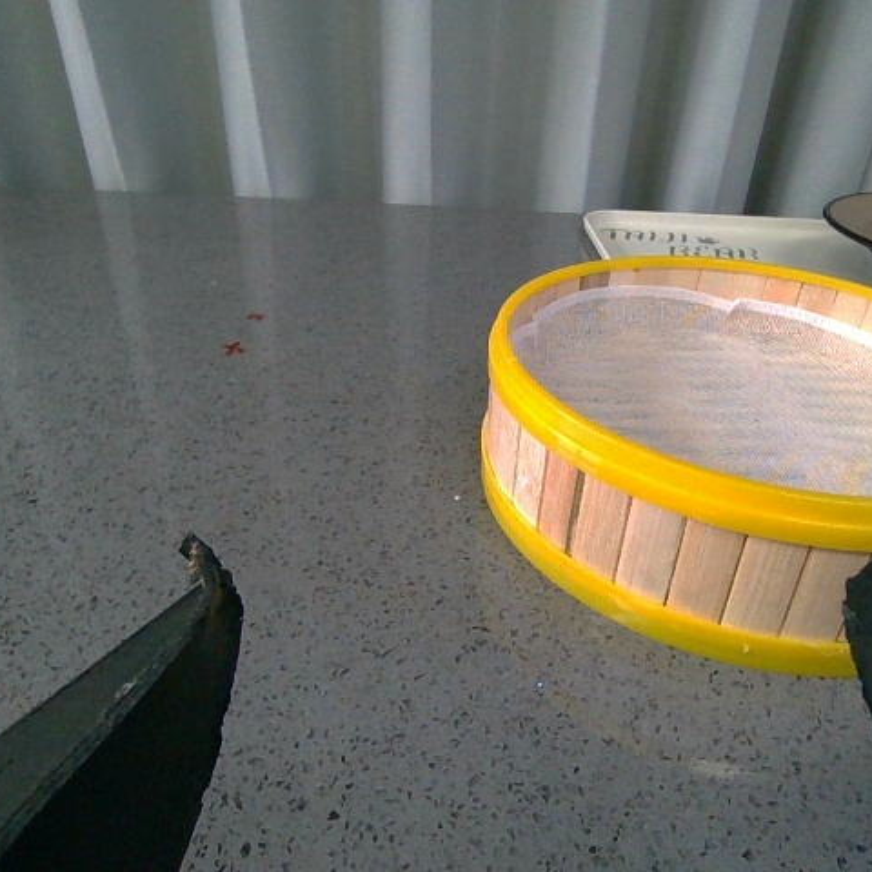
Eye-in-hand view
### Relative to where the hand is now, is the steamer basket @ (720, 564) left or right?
Right

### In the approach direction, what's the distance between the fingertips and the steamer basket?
3.7 inches

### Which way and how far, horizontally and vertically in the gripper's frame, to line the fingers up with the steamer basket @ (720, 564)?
Right by 2.6 inches, down by 2.8 inches

